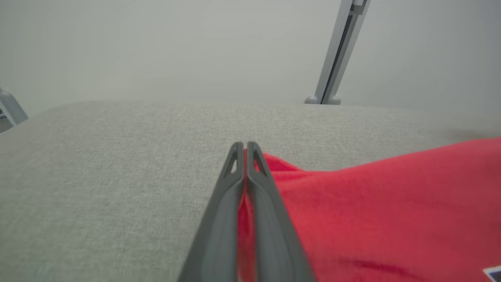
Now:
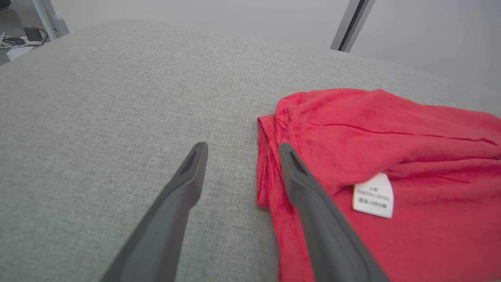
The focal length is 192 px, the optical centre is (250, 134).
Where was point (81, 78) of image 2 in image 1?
out of view
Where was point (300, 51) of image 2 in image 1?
[297, 134]
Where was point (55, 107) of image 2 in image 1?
out of view
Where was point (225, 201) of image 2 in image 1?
out of view
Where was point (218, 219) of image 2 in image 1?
out of view
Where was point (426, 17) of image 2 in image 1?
[416, 42]
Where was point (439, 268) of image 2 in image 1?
out of view
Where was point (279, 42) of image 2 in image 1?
[267, 121]
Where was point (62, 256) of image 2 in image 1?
out of view
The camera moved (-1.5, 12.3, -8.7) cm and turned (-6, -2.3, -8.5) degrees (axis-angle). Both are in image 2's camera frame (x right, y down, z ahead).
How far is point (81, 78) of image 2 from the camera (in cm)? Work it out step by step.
Match in image 1: out of view, so can't triangulate
Depth: about 19.8 cm
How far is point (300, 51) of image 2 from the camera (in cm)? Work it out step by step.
Match in image 1: (297, 134)
Lens distortion: small
Corrected for the turn = (297, 134) rotated by (6, 2.3, 8.5) degrees = (306, 121)
Disparity in y = 121 - 51 = 70 px
Pixels from centre = 121 - 134 = -13 px
Depth = (focal length * move down - pixels from centre * move ahead) / disparity = (192 * 12.3 - (-13) * (-8.7)) / 70 = (2361.6 - 113.1) / 70 = 2248.5 / 70 = 32.1 cm
